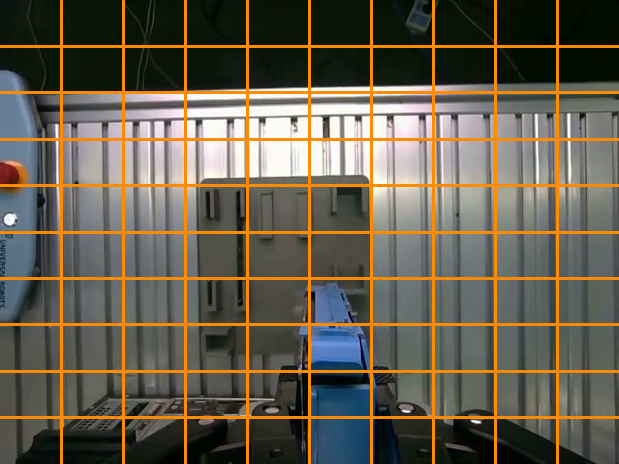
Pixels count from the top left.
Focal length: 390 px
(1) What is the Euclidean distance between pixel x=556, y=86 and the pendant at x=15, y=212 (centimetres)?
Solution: approx 67.1 cm
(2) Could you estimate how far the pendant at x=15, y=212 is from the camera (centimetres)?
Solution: The camera is 44.7 cm from the pendant at x=15, y=212.
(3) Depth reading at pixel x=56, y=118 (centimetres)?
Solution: It's 48.4 cm away.
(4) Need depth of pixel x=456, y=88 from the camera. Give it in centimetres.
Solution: Approximately 47.4 cm.
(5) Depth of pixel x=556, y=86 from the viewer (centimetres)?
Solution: That's 47.1 cm.
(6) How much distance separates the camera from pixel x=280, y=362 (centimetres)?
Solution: The depth is 47.8 cm.
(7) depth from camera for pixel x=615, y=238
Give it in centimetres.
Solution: Estimated at 47.3 cm.
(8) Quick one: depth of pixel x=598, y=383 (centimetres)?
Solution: That's 47.3 cm.
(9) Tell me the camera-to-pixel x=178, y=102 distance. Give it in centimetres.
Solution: About 48.3 cm.
